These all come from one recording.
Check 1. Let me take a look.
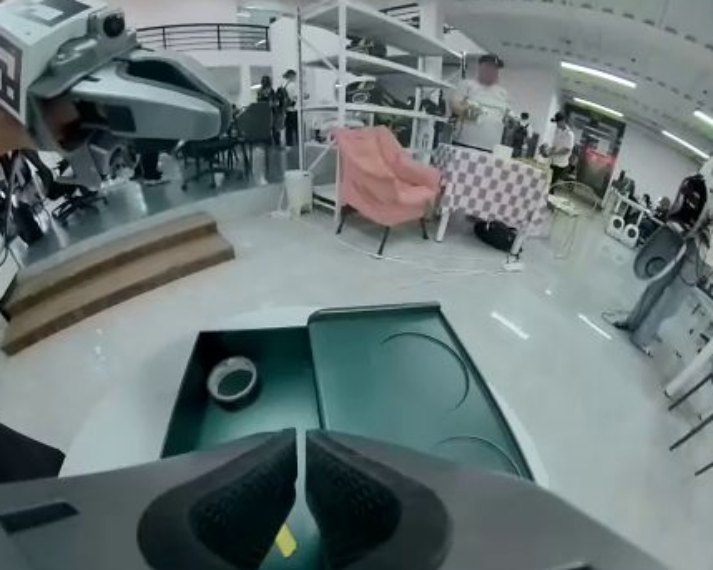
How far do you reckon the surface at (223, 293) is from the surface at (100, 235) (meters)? 1.75m.
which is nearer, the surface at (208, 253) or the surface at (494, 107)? The surface at (208, 253).
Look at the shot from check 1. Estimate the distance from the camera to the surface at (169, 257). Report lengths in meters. 2.02m.
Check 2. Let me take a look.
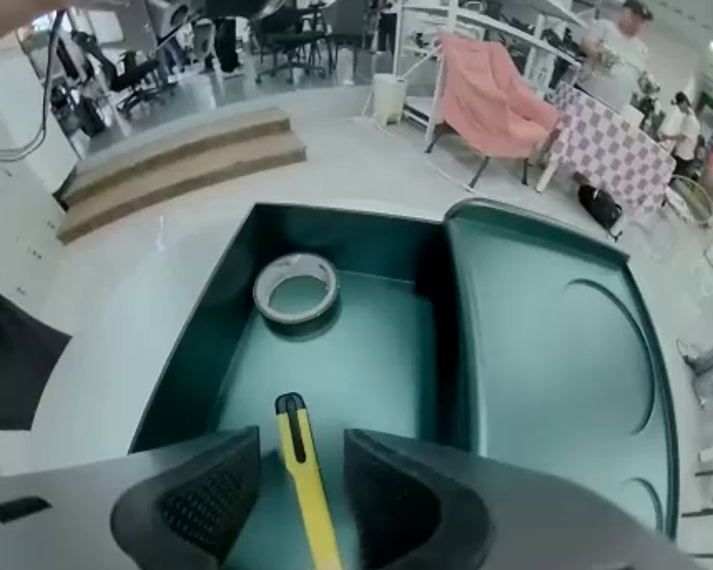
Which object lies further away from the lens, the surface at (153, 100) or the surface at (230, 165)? The surface at (153, 100).
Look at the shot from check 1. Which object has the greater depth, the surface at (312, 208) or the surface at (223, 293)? The surface at (312, 208).
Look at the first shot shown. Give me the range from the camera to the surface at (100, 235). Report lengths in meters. 1.85m.
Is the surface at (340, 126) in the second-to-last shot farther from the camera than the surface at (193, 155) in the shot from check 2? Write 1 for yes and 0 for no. 1
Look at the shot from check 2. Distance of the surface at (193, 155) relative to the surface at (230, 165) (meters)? 0.52m.
